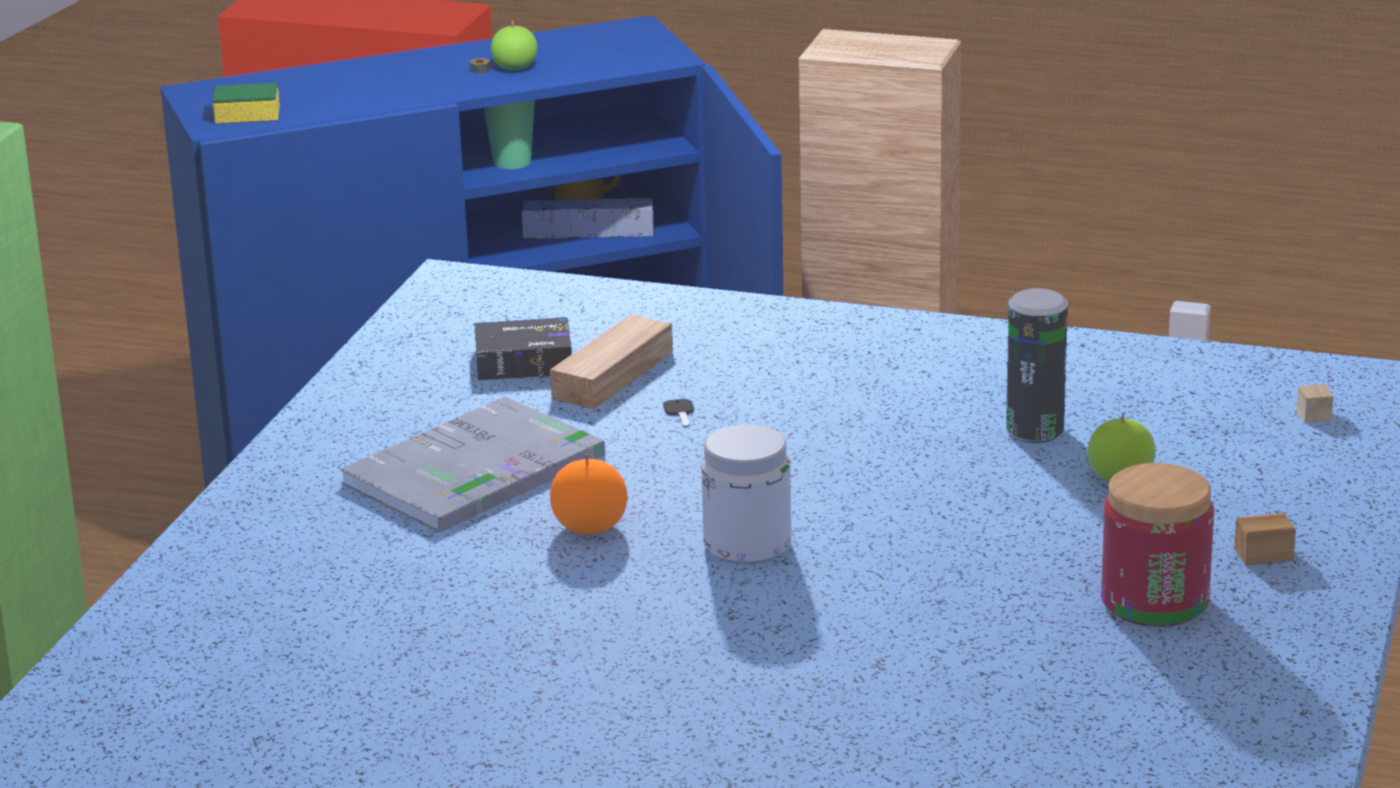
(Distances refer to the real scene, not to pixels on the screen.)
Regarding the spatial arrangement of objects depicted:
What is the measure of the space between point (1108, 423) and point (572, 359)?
1.715 ft

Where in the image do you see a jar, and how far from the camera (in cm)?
(746, 494), 253.3 cm

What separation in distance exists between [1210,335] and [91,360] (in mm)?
1873

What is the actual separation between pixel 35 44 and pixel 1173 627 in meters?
4.556

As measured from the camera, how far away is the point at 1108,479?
2668 millimetres

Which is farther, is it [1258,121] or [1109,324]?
[1258,121]

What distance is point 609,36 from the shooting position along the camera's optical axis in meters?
4.448

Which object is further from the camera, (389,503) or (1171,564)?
(389,503)

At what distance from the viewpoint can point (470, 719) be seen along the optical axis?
7.745ft

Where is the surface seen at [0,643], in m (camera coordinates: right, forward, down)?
(-0.936, 4.059, 0.334)

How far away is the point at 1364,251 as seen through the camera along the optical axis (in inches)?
210.79

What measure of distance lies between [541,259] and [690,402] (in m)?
1.571

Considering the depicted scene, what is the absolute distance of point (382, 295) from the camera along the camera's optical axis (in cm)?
428.7

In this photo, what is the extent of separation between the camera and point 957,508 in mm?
2648

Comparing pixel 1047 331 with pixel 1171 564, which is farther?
pixel 1047 331

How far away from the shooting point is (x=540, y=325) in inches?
115.84

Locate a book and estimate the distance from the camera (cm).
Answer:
(471, 463), 271.8 cm

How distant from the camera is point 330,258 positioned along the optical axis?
4.236 m

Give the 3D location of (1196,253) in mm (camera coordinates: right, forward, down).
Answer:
(878, 5366, -249)
